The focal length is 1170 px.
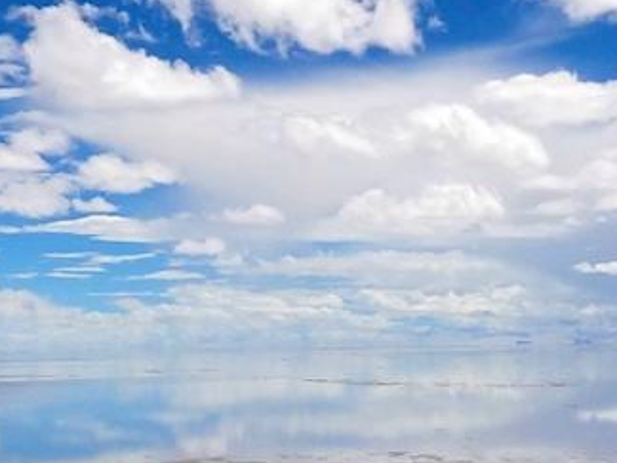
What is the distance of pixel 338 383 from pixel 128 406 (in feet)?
96.7

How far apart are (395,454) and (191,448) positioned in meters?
5.87

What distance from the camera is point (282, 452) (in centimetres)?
3308

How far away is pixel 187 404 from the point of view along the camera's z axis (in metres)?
54.6

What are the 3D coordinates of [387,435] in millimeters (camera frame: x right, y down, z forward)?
(2560, 6719, 39030)

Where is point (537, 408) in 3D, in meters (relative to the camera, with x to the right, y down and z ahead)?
(10.41, 8.12, 54.97)

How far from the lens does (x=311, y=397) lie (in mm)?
63015

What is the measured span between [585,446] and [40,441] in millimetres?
16501

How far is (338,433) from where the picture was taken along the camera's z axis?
3962cm

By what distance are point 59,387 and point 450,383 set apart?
87.2ft

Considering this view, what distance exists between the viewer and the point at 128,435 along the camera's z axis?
3777cm

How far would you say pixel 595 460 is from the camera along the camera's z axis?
32.6 metres

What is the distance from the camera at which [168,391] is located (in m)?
67.5

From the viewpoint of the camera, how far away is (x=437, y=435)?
39232 millimetres

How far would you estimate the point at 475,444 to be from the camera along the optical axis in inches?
1432

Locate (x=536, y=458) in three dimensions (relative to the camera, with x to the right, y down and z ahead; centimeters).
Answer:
(610, 614, 3252)
